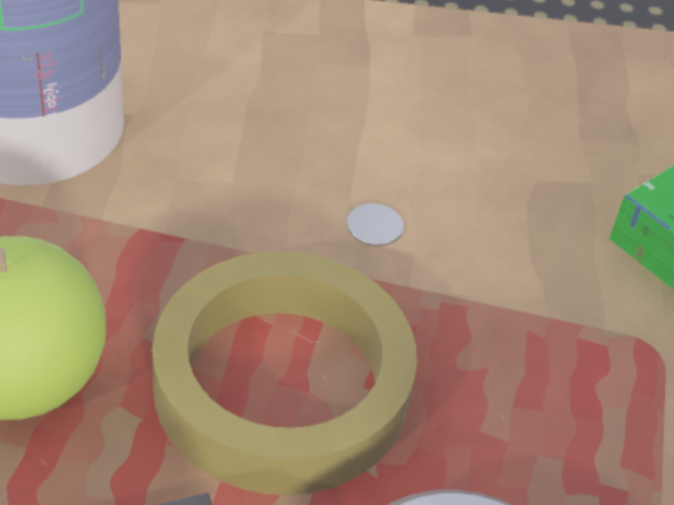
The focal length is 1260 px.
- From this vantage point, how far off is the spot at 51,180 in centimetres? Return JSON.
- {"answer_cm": 57.5}
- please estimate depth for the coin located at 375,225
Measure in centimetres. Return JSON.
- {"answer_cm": 57.3}
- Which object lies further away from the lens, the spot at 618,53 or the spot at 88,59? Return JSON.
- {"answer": "spot at 618,53"}
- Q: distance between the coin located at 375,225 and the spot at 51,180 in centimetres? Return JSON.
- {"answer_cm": 14.9}
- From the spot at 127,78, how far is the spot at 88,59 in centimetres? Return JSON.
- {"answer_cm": 9.0}
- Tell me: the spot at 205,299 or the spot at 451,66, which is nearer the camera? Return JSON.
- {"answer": "spot at 205,299"}
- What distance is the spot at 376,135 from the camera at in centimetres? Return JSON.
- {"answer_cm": 61.8}
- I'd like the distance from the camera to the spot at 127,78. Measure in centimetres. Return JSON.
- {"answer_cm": 63.2}
